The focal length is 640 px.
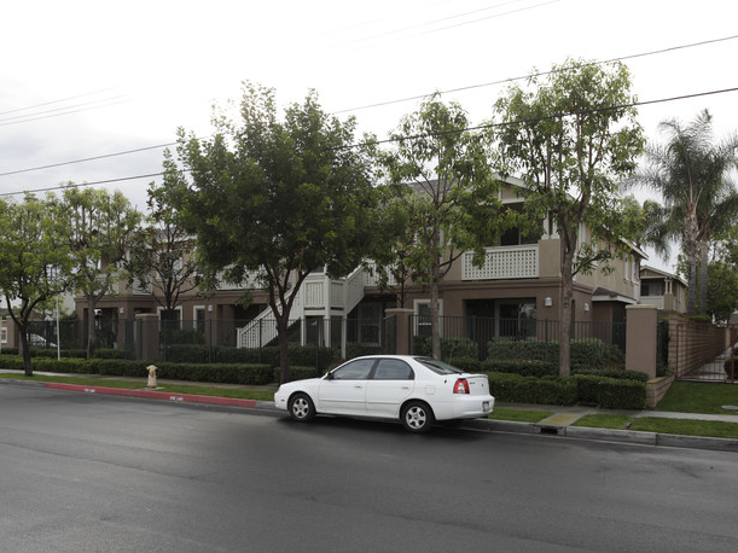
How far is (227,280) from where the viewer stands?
18.1 metres

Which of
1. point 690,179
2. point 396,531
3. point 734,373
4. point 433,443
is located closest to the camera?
point 396,531

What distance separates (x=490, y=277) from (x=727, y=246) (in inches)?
1608

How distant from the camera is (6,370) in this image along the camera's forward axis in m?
27.0

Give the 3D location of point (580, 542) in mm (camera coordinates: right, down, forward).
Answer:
(1828, 2304, 5537)

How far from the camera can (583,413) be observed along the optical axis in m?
13.6

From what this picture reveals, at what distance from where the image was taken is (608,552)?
17.4 feet

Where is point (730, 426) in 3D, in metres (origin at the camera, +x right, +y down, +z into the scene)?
(6.50, 2.71, 11.56)

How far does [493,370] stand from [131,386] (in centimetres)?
1099

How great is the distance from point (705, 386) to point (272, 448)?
1334 centimetres

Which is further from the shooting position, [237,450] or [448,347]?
[448,347]

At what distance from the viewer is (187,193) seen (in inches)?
617

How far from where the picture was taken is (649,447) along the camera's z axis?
1065cm

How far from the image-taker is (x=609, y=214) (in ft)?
50.8

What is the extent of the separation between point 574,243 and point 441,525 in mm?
11535

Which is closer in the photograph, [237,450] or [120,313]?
[237,450]

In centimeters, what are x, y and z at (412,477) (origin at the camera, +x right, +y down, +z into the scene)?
(54, 251, 796)

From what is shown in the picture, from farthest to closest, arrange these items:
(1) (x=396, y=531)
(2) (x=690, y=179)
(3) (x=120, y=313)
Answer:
(3) (x=120, y=313), (2) (x=690, y=179), (1) (x=396, y=531)

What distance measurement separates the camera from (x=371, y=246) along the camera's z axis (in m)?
16.8

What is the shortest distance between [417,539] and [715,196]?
27837mm

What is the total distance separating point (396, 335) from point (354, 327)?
483 centimetres

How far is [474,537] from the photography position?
18.4 ft

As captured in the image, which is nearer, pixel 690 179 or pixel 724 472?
pixel 724 472
